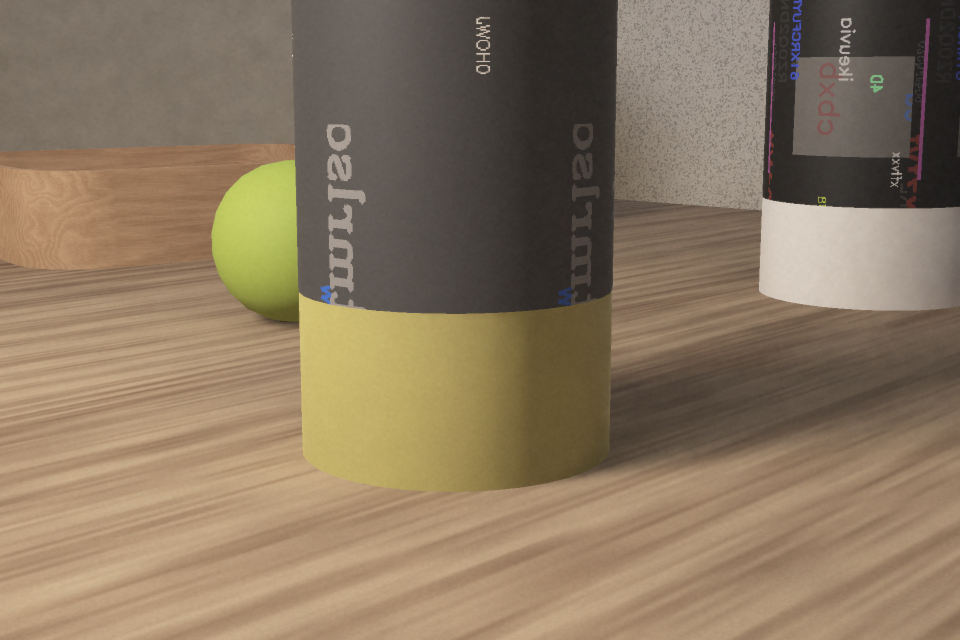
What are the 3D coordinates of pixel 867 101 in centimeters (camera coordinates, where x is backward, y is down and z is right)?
(-51.0, -8.4, 14.8)

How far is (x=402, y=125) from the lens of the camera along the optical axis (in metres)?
0.282

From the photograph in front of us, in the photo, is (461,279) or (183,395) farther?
(183,395)

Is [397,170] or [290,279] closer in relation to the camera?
[397,170]

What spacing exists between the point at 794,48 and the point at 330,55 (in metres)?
0.290

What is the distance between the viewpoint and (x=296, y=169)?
0.310m

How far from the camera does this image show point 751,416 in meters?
0.360

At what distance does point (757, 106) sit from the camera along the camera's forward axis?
115.5cm

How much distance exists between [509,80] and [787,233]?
0.937 feet

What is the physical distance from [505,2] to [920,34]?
0.920ft

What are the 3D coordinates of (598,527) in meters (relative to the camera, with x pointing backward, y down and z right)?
(-0.272, 0.042, 0.024)

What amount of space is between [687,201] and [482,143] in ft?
3.138

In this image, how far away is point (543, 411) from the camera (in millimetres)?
298

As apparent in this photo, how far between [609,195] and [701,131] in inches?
36.01

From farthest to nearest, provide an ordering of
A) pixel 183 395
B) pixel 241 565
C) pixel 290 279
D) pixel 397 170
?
pixel 290 279 → pixel 183 395 → pixel 397 170 → pixel 241 565

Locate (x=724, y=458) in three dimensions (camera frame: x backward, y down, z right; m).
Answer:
(-0.321, 0.033, 0.059)

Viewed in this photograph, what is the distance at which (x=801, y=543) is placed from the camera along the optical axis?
0.263 meters

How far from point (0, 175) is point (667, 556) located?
1.623ft

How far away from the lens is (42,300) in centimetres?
54.6

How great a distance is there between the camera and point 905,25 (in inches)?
19.80

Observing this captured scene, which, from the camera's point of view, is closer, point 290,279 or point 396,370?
point 396,370

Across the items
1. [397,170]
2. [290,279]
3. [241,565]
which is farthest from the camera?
[290,279]

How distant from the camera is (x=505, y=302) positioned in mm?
289
